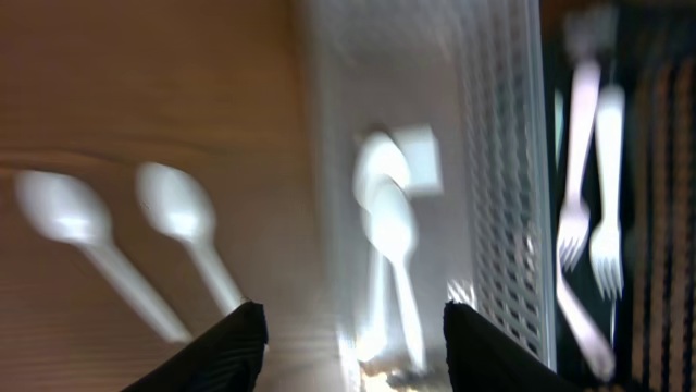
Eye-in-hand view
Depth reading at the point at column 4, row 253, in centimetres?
27.3
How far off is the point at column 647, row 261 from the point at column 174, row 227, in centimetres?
37.1
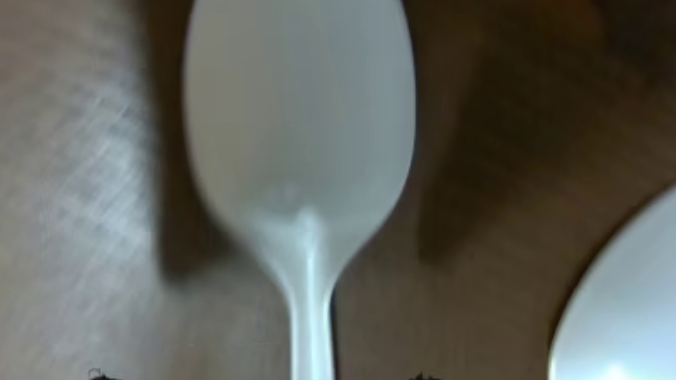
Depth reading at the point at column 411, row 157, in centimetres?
9.9
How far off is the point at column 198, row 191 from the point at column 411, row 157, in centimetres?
3.9
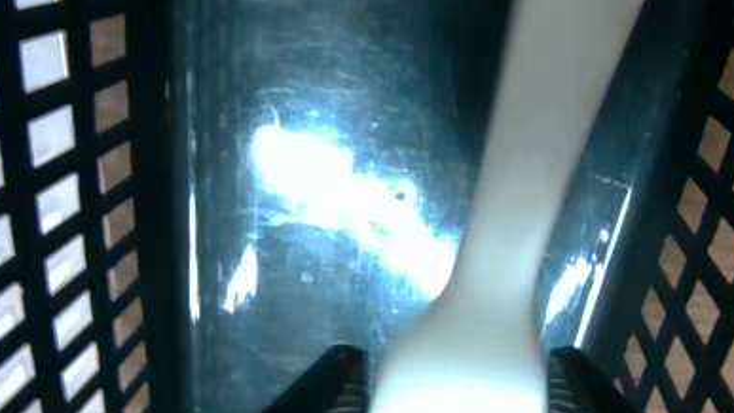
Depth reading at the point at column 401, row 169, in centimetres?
13.2
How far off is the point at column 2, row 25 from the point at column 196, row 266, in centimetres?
7.6
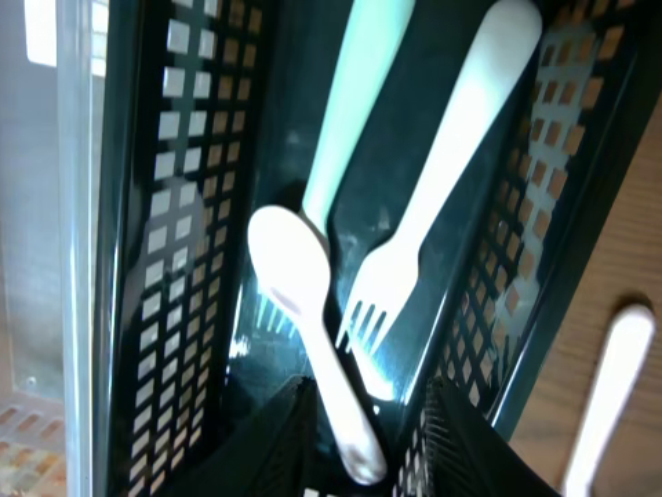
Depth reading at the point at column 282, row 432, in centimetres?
7.7
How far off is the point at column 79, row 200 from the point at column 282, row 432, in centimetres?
19.9
